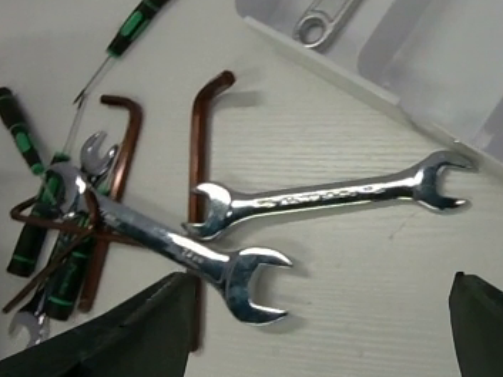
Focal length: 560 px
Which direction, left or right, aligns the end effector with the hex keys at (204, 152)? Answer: left
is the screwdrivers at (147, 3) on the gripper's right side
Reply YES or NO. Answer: NO
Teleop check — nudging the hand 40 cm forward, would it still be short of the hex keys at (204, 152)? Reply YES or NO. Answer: NO
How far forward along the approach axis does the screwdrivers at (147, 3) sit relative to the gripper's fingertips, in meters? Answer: 0.30 m
